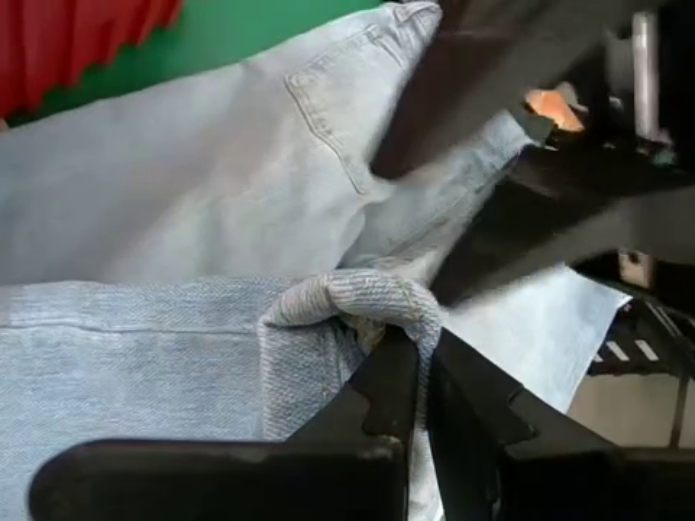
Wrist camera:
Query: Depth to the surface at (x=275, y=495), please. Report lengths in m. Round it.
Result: 0.04
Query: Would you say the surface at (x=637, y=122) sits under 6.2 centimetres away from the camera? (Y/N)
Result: N
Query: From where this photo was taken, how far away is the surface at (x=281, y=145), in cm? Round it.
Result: 38
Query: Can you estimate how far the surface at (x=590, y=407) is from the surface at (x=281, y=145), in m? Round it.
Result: 1.86
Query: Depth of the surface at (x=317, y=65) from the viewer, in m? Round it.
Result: 0.43
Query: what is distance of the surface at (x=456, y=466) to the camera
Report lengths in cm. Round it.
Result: 7
